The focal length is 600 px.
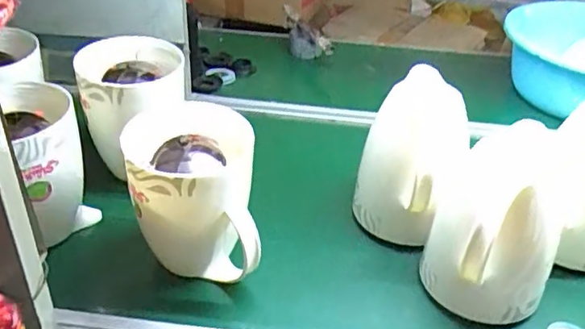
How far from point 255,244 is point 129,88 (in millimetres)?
230

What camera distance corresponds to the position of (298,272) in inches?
29.68

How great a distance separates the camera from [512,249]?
2.177ft

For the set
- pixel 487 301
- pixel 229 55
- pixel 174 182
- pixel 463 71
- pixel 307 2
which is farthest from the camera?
pixel 307 2

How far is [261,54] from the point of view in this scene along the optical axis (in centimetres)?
106.3

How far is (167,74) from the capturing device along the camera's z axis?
709 mm

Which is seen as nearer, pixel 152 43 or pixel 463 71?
pixel 152 43

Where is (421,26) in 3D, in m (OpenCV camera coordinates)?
(0.325, -0.350, 1.514)

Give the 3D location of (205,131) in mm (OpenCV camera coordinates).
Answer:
(-96, -37, 666)

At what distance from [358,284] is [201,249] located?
0.676 feet

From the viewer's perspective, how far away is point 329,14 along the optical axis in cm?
147.9

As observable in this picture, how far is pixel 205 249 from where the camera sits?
69.7 centimetres

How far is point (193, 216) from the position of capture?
2.127 ft

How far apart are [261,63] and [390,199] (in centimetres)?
41.3

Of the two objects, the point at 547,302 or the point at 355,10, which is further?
the point at 355,10

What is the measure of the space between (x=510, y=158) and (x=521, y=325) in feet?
0.666

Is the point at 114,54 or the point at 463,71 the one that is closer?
the point at 114,54

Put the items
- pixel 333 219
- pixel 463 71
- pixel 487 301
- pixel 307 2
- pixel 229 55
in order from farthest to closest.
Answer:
1. pixel 307 2
2. pixel 463 71
3. pixel 229 55
4. pixel 333 219
5. pixel 487 301

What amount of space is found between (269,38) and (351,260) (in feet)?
1.596

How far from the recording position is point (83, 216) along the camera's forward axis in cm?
77.7

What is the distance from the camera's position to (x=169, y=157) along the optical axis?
0.661 metres

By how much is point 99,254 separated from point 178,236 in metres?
0.145

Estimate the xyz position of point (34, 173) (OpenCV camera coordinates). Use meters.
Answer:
(-0.277, 0.010, 0.642)
